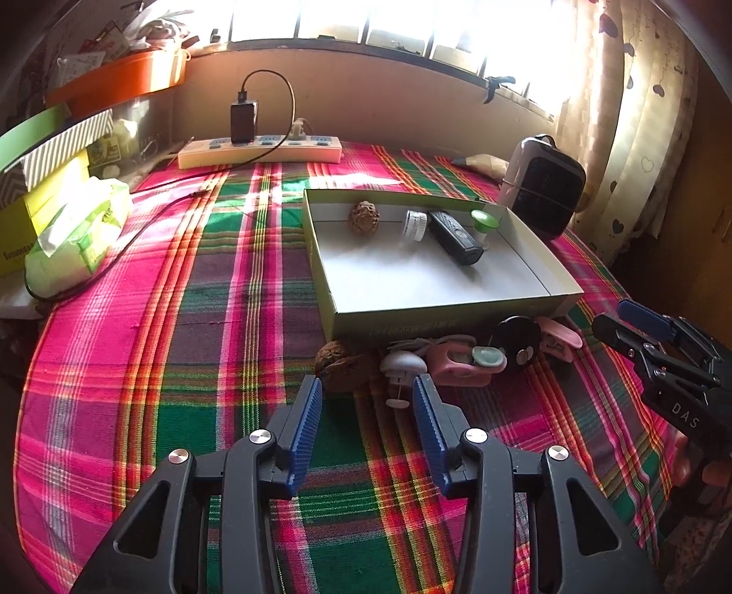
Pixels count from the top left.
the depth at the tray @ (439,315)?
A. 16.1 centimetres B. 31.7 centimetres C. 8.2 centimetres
A. 16.1 centimetres
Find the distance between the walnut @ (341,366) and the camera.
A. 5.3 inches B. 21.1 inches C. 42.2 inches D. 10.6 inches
A. 5.3 inches
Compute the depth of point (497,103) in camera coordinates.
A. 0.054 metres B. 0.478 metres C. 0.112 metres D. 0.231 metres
B. 0.478 metres
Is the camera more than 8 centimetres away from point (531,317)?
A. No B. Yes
B. Yes
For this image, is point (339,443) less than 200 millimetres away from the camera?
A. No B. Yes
B. Yes
